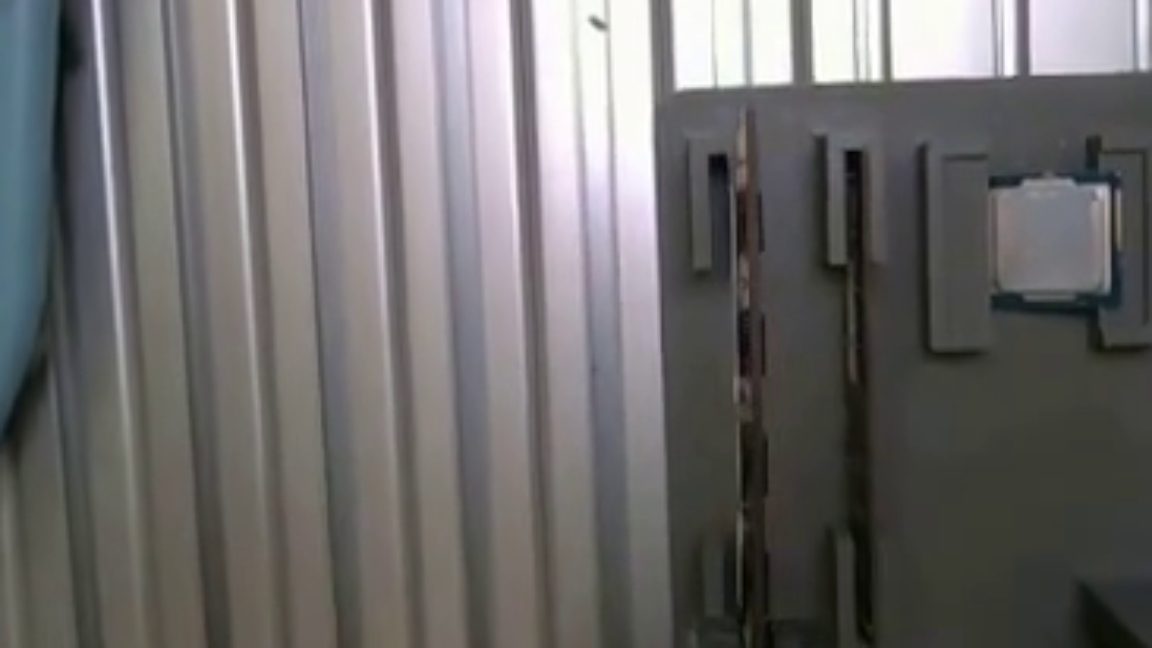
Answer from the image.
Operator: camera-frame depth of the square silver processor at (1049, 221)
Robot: Approximately 34.2 centimeters.
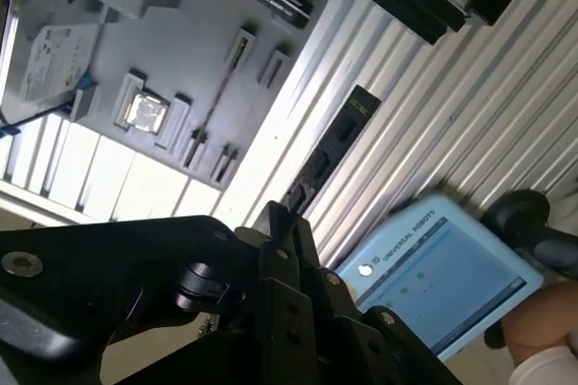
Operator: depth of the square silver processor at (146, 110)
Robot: Approximately 39.2 centimeters.
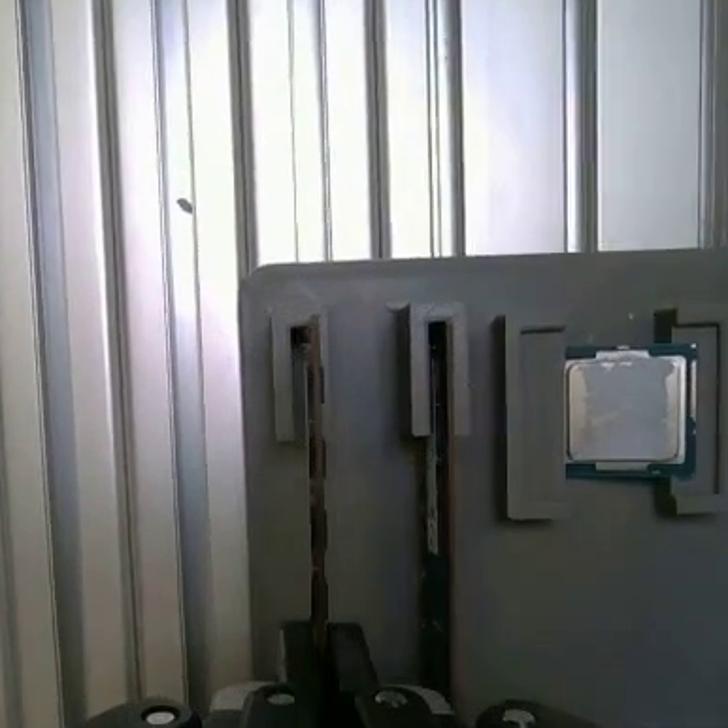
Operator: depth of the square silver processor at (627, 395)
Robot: Approximately 20.6 centimeters.
